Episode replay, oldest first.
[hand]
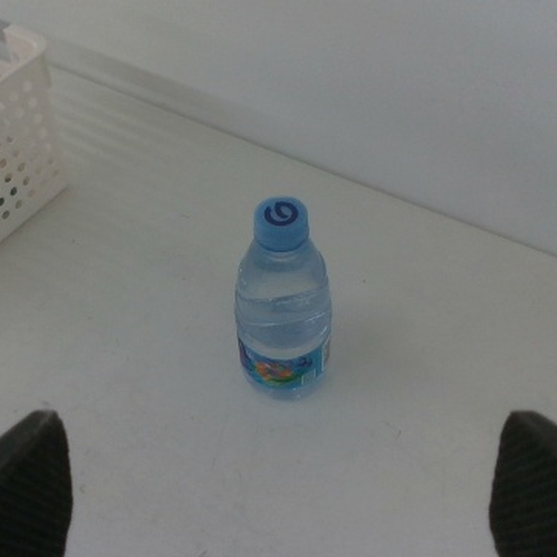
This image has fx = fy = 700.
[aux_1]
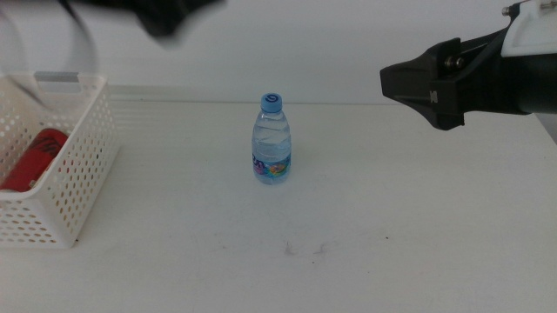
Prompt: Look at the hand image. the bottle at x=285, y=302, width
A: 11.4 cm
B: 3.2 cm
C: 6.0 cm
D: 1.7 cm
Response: C

